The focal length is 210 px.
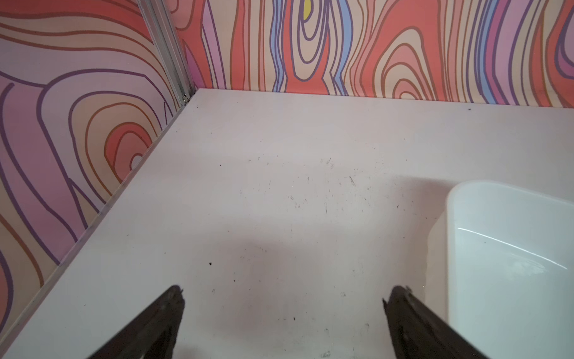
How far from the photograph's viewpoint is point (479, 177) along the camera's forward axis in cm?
29.5

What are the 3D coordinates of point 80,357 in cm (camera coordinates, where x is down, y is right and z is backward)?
(14.2, -17.6, -17.8)

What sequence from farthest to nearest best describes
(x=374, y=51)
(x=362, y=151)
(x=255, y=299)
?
(x=374, y=51) → (x=362, y=151) → (x=255, y=299)

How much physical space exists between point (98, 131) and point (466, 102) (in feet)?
2.174

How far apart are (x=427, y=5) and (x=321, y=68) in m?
0.189

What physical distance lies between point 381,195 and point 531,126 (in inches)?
12.62

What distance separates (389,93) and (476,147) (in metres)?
0.186

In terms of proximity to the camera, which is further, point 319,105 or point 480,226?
point 319,105

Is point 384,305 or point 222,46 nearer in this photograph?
point 384,305

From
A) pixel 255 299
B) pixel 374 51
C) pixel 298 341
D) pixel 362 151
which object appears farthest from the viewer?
pixel 374 51

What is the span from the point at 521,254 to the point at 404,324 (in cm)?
24.3

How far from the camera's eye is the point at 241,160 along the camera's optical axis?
320mm

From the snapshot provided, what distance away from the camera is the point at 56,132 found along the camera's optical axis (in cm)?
25.1

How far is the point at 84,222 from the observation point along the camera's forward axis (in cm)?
28.3

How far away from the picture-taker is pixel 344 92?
45.9 cm

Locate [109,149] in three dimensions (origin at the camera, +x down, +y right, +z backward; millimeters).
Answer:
(-43, -271, -320)

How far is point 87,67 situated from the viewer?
0.282 meters

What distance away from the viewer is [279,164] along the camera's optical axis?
0.314 metres

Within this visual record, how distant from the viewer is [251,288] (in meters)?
0.209

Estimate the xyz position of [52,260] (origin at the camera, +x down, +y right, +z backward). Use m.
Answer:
(0.090, -0.279, -0.248)

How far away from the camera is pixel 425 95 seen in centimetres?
44.2

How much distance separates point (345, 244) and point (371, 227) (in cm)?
3.8

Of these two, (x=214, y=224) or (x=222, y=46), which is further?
(x=222, y=46)
